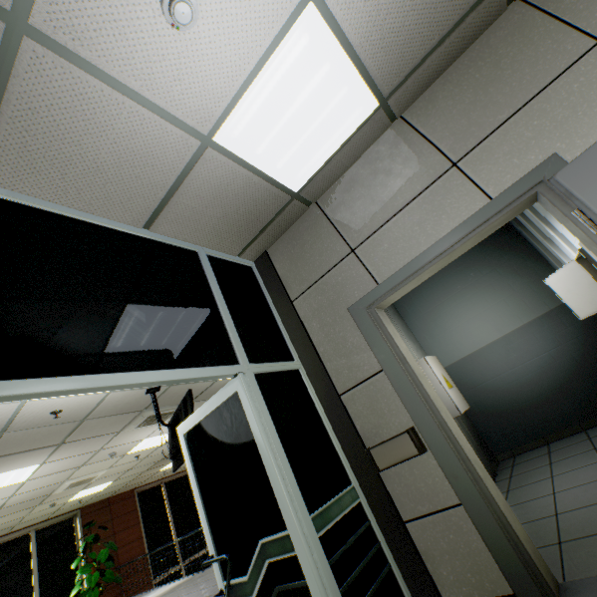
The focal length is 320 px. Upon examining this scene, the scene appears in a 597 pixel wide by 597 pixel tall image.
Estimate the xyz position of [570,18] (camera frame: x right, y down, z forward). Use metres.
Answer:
(1.75, -1.80, 2.11)

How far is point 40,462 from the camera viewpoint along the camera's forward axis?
19.2 ft

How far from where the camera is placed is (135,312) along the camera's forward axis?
2.03m

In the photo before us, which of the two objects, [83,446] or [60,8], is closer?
[60,8]

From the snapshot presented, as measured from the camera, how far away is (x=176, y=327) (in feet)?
7.24

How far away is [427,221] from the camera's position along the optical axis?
2491mm

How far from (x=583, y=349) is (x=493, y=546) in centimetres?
404

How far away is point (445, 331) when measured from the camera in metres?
5.78

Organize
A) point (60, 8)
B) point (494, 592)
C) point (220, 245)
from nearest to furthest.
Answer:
point (60, 8), point (494, 592), point (220, 245)

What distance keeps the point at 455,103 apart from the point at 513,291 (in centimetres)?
386

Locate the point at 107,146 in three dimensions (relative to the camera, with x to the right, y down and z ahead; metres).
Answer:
(-1.15, -0.92, 1.92)

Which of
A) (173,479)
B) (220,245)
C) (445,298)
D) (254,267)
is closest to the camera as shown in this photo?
(220,245)

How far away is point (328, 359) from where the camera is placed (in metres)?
2.86

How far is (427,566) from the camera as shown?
2206 millimetres

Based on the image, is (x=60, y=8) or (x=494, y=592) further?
(x=494, y=592)

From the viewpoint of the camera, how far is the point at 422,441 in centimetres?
231

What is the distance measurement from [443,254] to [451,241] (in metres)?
0.11

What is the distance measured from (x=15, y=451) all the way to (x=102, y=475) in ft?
15.4

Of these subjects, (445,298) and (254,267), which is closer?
(254,267)

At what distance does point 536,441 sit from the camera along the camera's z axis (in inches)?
190

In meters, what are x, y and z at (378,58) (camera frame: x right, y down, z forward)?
(0.54, -1.64, 2.21)

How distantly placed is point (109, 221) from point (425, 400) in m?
2.65

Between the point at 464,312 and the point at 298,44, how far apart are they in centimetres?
503
